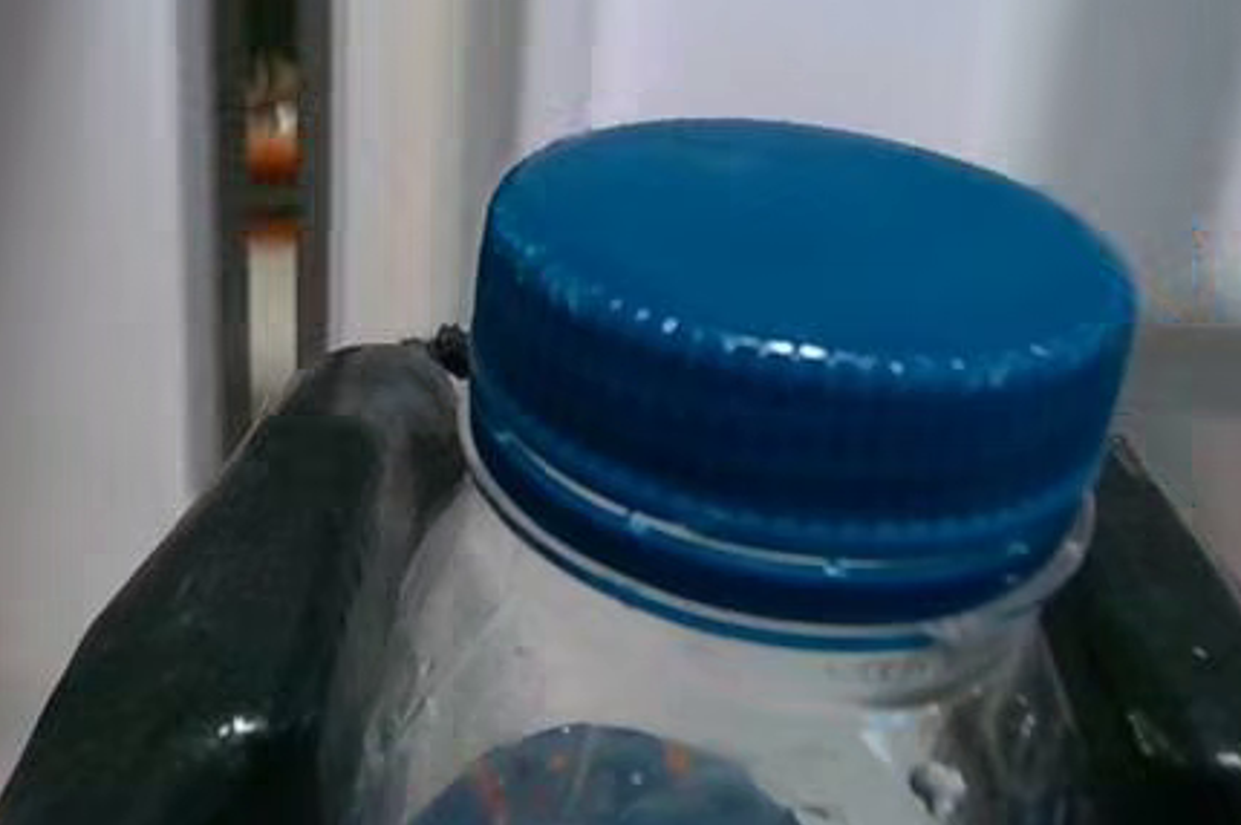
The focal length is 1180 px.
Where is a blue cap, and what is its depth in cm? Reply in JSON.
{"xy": [797, 370], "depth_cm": 5.4}
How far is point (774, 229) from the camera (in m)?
0.07
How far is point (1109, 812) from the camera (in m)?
0.06
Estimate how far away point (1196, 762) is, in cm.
5.8
